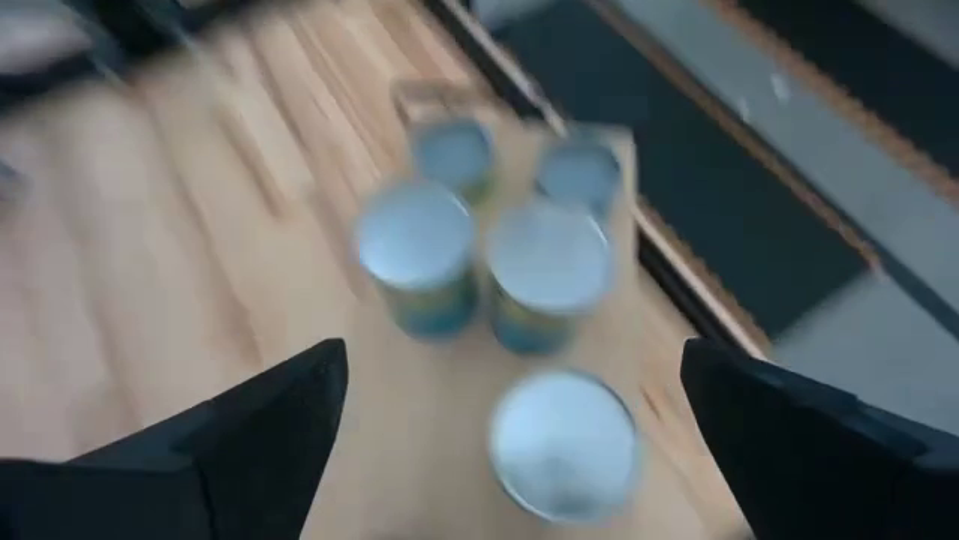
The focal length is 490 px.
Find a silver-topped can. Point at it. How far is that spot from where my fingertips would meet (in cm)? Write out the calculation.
Where the fingertips would meet: at (525, 357), depth ≈ 10.9 cm
Silver-topped can: at (564, 435), depth ≈ 22.6 cm
Forward = object depth - fingertip depth = 22.6 - 10.9 = 11.7 cm
Right of the fingertips ≈ 2.9 cm
Down from the fingertips ≈ 5.6 cm
Total distance = √(forward² + right² + down²) = √(11.7² + 2.9² + 5.6²) = 13.3 cm
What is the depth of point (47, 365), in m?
0.493
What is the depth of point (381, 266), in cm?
25.9
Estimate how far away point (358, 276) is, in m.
0.523
